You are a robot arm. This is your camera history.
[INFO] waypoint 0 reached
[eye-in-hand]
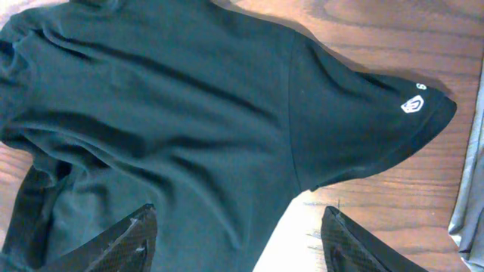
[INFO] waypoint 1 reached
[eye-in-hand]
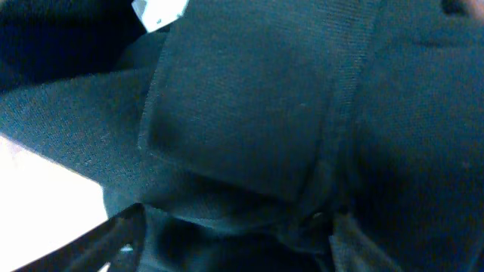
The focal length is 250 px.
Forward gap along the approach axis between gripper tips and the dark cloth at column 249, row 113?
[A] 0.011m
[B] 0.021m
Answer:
[A] 0.011m
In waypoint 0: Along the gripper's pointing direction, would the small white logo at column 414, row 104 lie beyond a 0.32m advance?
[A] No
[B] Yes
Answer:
[A] No
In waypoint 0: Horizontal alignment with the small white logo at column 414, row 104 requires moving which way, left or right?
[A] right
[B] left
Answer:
[A] right
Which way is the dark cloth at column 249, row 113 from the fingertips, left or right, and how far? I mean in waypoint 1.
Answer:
Right by 0.004m.
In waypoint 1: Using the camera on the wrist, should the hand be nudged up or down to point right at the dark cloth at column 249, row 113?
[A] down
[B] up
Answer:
[B] up
